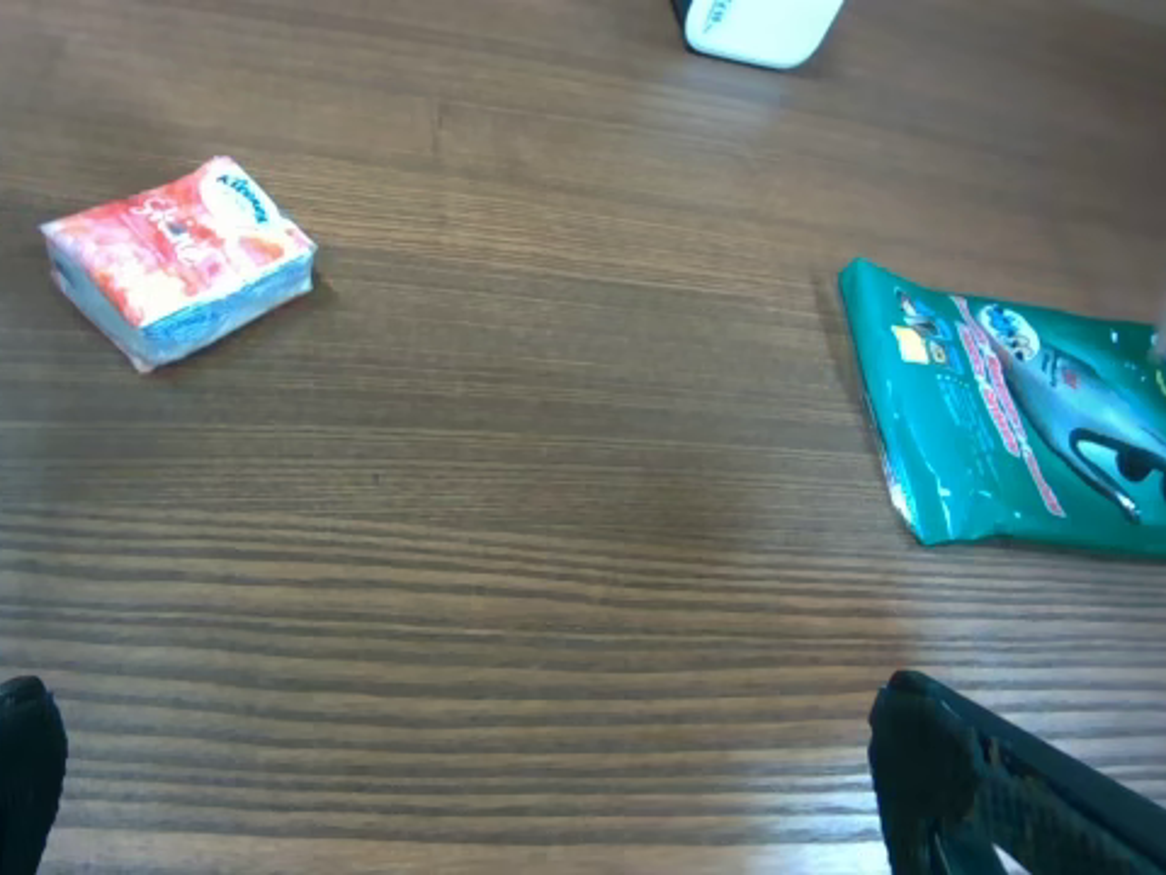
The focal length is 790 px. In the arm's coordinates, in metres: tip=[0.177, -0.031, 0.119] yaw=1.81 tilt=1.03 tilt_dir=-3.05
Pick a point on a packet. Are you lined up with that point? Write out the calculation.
Packet: at (1060, 441)
Where the gripper would land, going straight down: (339, 827)
Offset right in the image ≈ 0.298 m
Offset up in the image ≈ 0.160 m
Image right, in the arm's axes = (cos(yaw), sin(yaw)) = (cos(1.81), sin(1.81)) = (-0.237, 0.972)
Image up, in the arm's axes = (-sin(yaw), cos(yaw)) = (-0.972, -0.237)
Move = offset right * image right + offset up * image up = 0.298 * (-0.237, 0.972) + 0.160 * (-0.972, -0.237) = (-0.226, 0.252) m
Goal = tip + move = (0.177, -0.031) + (-0.226, 0.252) = (-0.049, 0.221) m
Distance to move = sqrt((-0.226)^2 + 0.252^2) = 0.338 m
Lined up (within 0.02 m)? 0.338 >= 0.02, so no
